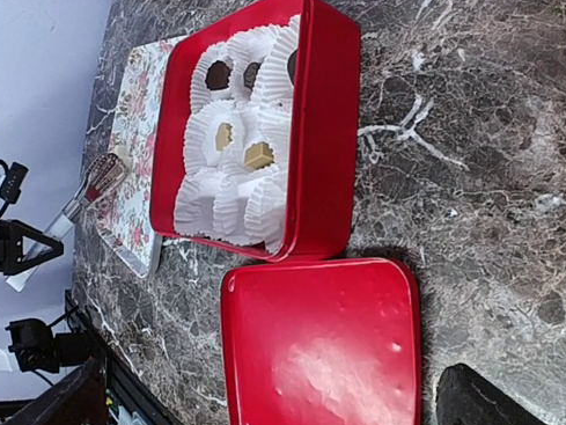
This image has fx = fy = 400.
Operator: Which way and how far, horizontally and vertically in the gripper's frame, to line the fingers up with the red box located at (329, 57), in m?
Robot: 0.037 meters to the right, then 0.060 meters up.
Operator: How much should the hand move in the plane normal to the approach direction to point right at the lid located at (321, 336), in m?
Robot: 0.035 meters to the right, then 0.122 meters down.
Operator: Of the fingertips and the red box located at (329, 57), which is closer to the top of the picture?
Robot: The red box located at (329, 57).
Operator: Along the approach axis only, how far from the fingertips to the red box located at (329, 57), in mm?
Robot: 197 millimeters.
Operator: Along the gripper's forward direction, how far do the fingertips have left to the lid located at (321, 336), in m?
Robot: 0.136 meters.
